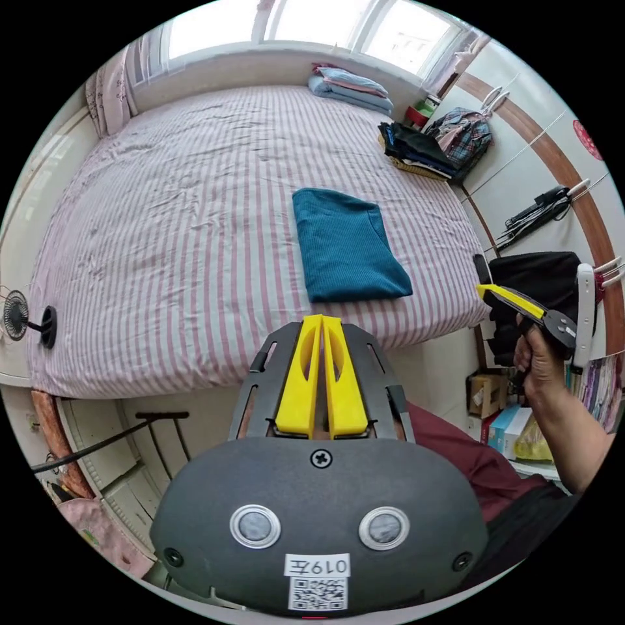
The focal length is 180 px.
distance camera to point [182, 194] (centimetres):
44.8
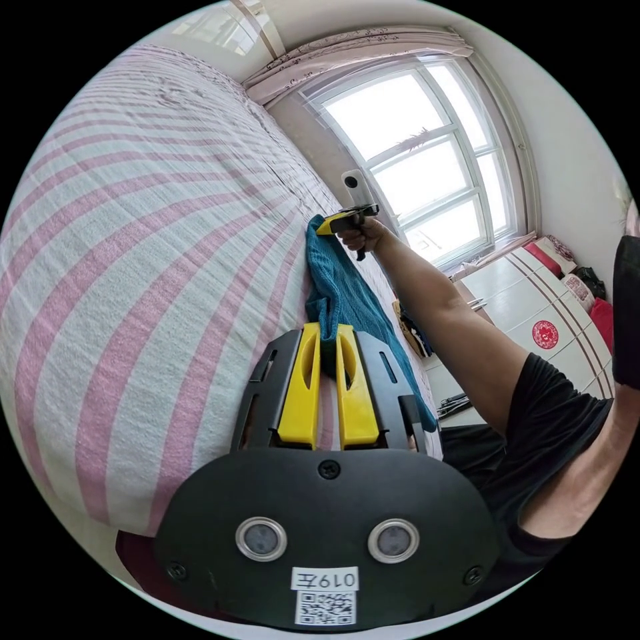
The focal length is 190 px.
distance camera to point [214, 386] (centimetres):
8.5
